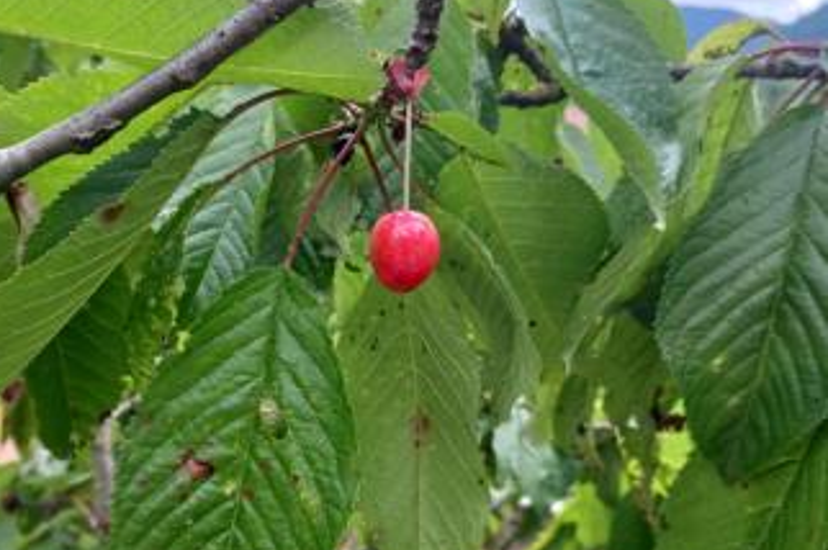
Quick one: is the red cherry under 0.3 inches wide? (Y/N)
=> N.
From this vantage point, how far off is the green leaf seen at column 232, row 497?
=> 18.0 inches.
